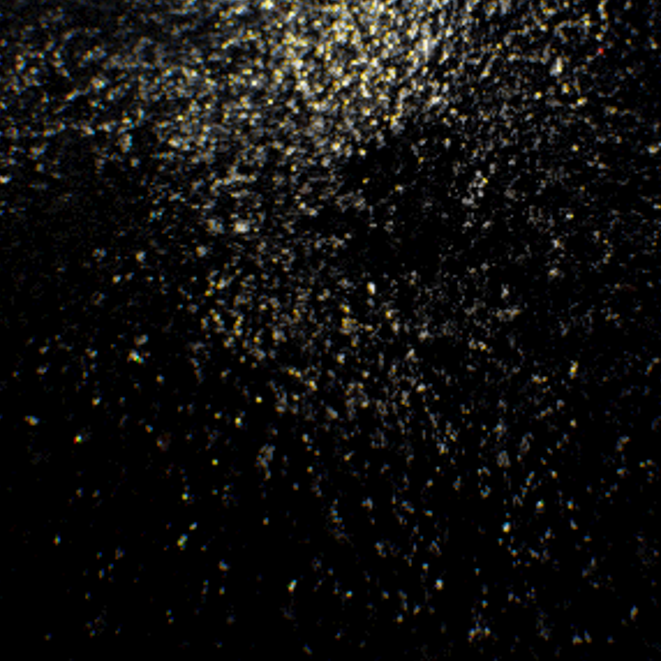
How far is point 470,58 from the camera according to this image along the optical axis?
1.27 meters

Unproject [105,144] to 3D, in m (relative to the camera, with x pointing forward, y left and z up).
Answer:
(1.44, 0.41, 0.36)

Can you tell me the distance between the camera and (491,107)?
47.0 inches

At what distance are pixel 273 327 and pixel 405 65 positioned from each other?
556mm

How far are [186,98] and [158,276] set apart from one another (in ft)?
1.35

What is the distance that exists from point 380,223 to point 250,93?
44cm

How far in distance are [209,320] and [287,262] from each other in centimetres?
14

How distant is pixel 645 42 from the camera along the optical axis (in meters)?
1.16

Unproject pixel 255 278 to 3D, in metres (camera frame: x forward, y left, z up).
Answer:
(1.17, 0.11, 0.09)

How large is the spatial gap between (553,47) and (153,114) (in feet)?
2.50

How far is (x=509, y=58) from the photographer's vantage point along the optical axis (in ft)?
4.06

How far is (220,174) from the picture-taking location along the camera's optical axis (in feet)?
4.29

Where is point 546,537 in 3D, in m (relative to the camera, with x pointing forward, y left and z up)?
(0.86, -0.25, -0.23)

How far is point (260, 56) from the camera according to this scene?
144 cm

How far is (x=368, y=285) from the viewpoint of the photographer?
1.10 metres

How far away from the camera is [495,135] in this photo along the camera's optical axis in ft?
3.81

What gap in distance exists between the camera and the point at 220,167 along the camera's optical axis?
131 centimetres
